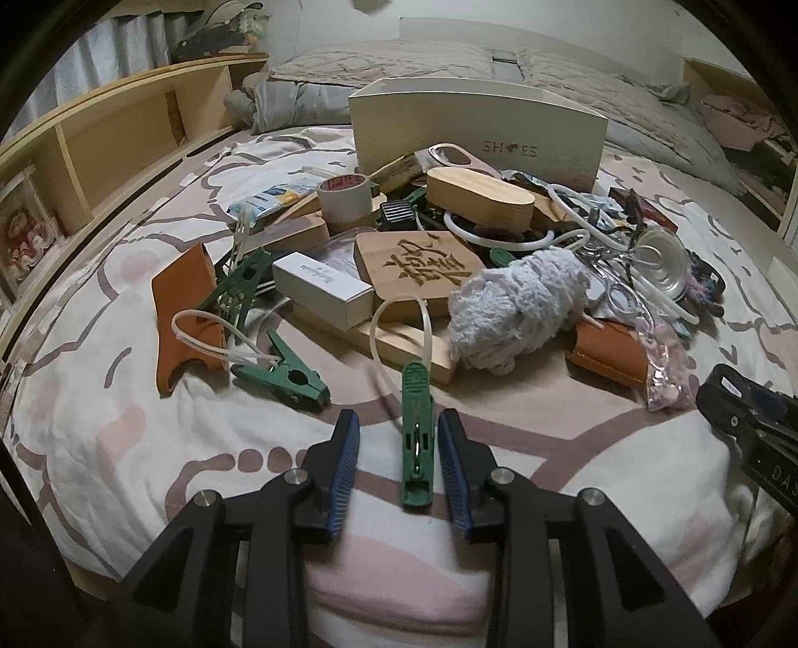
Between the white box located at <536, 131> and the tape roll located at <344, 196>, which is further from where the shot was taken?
white box
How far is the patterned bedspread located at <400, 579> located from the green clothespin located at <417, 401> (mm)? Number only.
64
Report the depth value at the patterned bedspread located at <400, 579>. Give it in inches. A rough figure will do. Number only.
3
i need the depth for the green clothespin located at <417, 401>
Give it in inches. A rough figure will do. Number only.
4
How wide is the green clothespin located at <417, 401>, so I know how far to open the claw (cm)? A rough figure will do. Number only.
1
